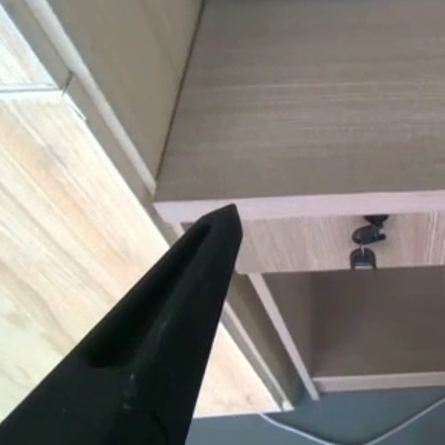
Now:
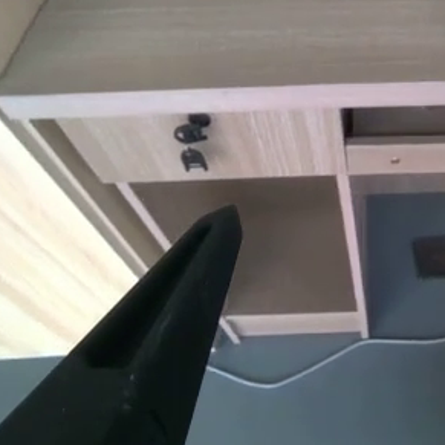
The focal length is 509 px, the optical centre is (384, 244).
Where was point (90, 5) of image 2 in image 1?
[239, 79]
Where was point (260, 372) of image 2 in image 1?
[344, 433]
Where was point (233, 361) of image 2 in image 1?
[313, 421]
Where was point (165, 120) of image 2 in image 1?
[338, 219]
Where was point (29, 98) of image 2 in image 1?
[193, 203]
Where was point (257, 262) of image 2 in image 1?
[338, 314]
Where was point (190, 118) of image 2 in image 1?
[367, 218]
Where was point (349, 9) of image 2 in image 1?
out of view
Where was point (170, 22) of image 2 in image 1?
[338, 101]
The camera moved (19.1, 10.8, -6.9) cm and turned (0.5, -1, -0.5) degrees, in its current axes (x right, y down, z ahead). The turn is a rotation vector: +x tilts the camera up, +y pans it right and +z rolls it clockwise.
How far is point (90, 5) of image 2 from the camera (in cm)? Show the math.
In image 1: (239, 79)
Lens distortion: small
Without the rotation = (239, 79) rotated by (-0.5, 1, 0.5) degrees = (250, 83)
Disparity in x = 250 - 90 = 160 px
Pixels from centre = 250 - 384 = -134 px
Depth = (focal length * move right - pixels from centre * move ahead) / disparity = (509 * 19.1 - (-134) * (-6.9)) / 160 = (9721.9 - 924.6) / 160 = 8797.3 / 160 = 55.0 cm
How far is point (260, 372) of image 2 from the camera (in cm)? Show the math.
In image 1: (344, 433)
Lens distortion: small
Without the rotation = (344, 433) rotated by (-0.5, 1, 0.5) degrees = (351, 438)
Disparity in x = 351 - 260 = 91 px
Pixels from centre = 351 - 384 = -33 px
Depth = (focal length * move right - pixels from centre * move ahead) / disparity = (509 * 19.1 - (-33) * (-6.9)) / 91 = (9721.9 - 227.7) / 91 = 9494.2 / 91 = 104.3 cm
